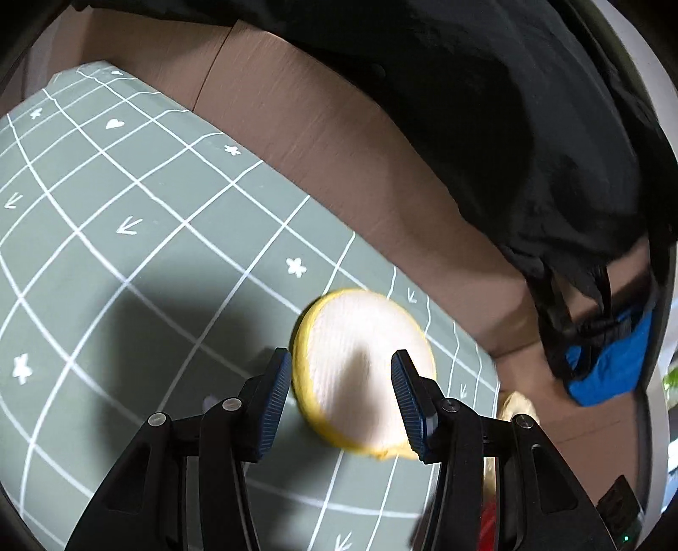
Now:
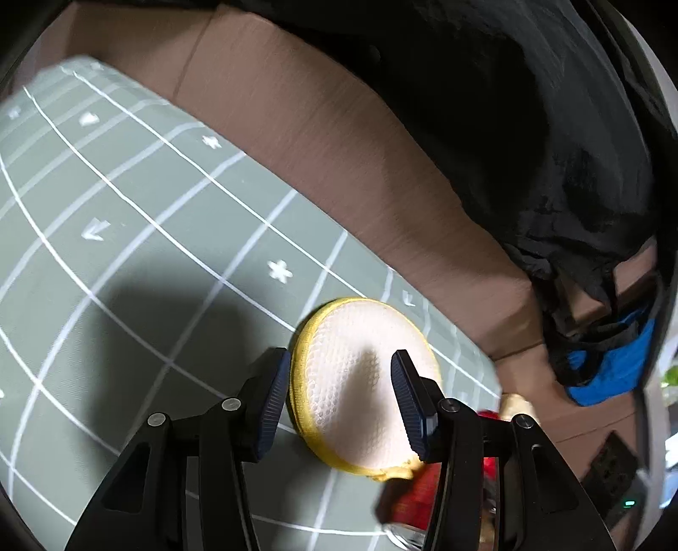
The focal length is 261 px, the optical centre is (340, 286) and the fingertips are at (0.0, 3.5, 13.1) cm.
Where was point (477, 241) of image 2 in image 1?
[474, 242]
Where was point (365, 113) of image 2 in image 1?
[370, 125]
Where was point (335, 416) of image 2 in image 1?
[337, 400]
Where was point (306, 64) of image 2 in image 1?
[318, 80]
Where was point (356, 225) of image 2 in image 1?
[363, 227]
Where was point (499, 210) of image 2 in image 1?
[493, 213]
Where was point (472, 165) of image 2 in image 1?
[467, 172]
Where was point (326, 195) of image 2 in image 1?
[335, 199]
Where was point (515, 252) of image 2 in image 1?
[509, 252]
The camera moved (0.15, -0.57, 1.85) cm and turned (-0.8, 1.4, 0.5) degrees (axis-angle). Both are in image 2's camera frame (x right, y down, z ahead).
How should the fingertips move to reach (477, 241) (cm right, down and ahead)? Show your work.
Same point in image 1: (474, 242)
Lens distortion: significant, but it mostly cancels in the depth
With the camera's turn undone = (474, 242) rotated by (0.8, -1.4, -0.5) degrees = (466, 238)
Shift in x = 466 - 477 = -11 px
Pixels from centre = 466 - 340 = 126 px
Depth = (focal length * move right - pixels from centre * move ahead) / shift = (261 * 0.15 - 126 * 1.85) / (-11) = (39.15 - 233.1) / (-11) = -193.95 / (-11) = 17.6 cm
Right of the camera: about 10.4 cm
Down from the camera: about -3.4 cm
From the fingertips = (right, down, depth) - fingertips = (10.4, -3.4, 17.6) - (0.0, 3.5, 13.1) = (10.4, -6.9, 4.5) cm
Would closing now pinch that exact spot? no
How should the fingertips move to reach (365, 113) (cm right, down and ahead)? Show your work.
Same point in image 1: (370, 125)
Lens distortion: too large to triangulate
Depth: about 13.5 cm
Right of the camera: about 1.5 cm
Down from the camera: about -10.7 cm
From the fingertips = (right, down, depth) - fingertips = (1.5, -10.7, 13.5) - (0.0, 3.5, 13.1) = (1.5, -14.2, 0.4) cm
Would closing now pinch that exact spot? no
